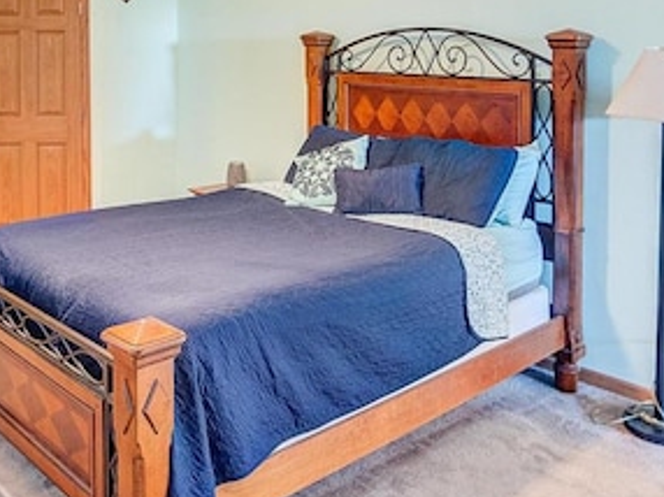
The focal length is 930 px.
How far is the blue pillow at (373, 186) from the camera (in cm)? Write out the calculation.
Edges: (334, 189), (422, 187)
Actual size ≈ 39.0 cm
Size in pixels = √((422 − 334)² + (189 − 187)²) = 88 px
Depth = focal length × actual size / size in pixels = 930 × 39.0 / 88 = 412.2 cm
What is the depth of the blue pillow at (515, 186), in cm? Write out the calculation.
Edges: (534, 141), (504, 225)
Actual size ≈ 37.9 cm
Size in pixels = √((534 − 504)² + (225 − 141)²) = 89 px
Depth = focal length × actual size / size in pixels = 930 × 37.9 / 89 = 396.0 cm
